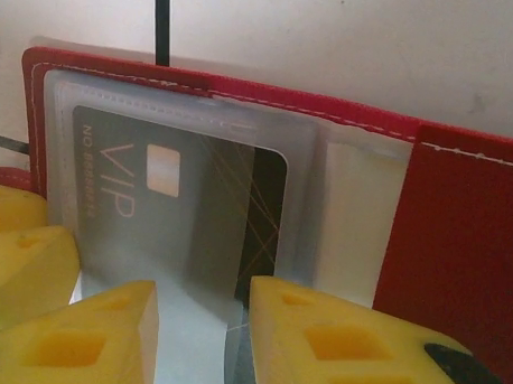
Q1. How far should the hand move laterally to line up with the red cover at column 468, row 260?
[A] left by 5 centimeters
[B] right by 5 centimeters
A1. B

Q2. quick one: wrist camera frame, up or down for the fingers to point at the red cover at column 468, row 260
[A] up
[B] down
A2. A

